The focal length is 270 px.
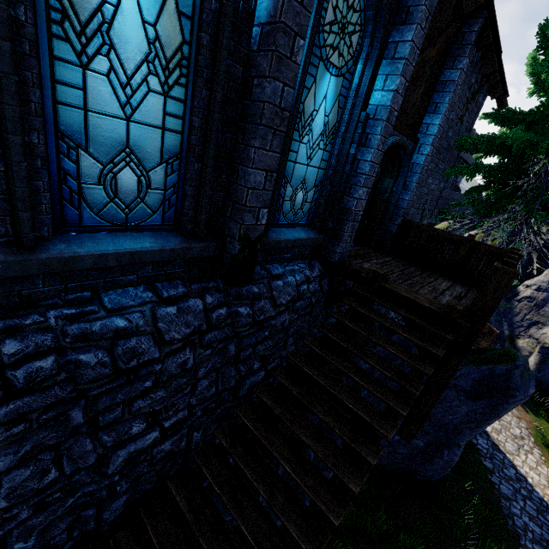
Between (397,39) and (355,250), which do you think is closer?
(397,39)

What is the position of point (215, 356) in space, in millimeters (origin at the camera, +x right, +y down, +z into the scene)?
(-890, 1240, 4156)

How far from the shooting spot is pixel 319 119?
4.59 meters

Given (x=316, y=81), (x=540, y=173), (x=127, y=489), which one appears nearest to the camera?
(x=127, y=489)

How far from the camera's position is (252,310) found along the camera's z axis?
14.6ft

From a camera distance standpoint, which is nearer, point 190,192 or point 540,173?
point 190,192

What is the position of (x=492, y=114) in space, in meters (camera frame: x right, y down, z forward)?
(7.28, -5.34, 9.16)

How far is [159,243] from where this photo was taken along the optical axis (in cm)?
329

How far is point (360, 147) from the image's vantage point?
5473mm

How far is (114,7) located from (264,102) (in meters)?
1.52

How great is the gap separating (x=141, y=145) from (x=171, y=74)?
30.4 inches

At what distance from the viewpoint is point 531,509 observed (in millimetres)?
10484

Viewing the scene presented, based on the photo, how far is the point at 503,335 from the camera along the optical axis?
69.1 feet

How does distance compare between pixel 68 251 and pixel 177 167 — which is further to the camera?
pixel 177 167

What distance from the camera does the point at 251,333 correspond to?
4.57 m

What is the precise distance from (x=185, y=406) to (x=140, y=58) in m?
4.17

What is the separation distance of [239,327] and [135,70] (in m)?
3.33

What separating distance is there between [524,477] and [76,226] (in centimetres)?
1802

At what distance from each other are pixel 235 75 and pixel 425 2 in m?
3.81

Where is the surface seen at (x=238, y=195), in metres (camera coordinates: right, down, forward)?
(-0.49, -1.06, 3.67)

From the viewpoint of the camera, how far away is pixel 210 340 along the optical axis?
12.9 ft

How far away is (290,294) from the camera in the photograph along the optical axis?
5059 mm

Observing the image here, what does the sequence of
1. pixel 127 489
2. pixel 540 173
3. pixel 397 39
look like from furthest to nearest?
pixel 540 173
pixel 397 39
pixel 127 489
